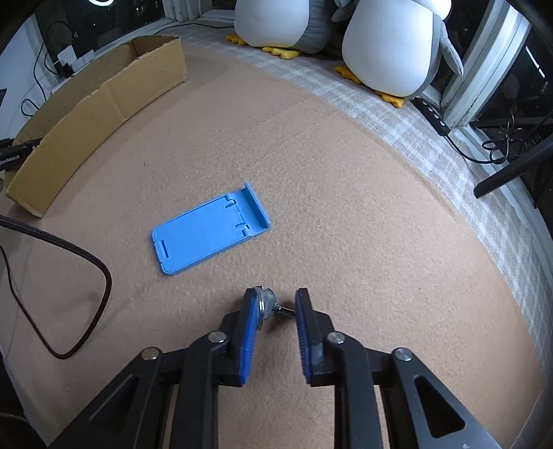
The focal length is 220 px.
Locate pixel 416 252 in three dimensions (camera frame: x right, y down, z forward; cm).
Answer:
(10.8, 2.0, 14.6)

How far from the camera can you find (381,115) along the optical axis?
0.213 m

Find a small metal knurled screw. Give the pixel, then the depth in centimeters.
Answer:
(270,304), 12.0 centimeters

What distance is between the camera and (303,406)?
101 millimetres

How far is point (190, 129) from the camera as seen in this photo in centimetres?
18.4

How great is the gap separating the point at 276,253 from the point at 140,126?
0.198 m

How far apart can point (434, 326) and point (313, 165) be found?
6.29 inches

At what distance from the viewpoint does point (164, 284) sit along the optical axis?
128 millimetres

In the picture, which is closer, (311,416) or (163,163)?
(311,416)

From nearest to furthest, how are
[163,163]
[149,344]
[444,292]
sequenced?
[149,344], [444,292], [163,163]

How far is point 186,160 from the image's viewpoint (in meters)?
0.169

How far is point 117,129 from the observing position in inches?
7.38

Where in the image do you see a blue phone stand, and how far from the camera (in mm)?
(210,229), 141 mm

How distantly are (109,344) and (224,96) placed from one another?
0.834ft

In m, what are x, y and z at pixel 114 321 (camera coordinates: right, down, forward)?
(-0.115, 0.066, 0.114)

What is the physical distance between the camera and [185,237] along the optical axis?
13.7 centimetres

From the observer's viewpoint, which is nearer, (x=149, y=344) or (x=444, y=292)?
(x=149, y=344)

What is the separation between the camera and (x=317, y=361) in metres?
0.065

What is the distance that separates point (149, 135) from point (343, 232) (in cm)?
20.0
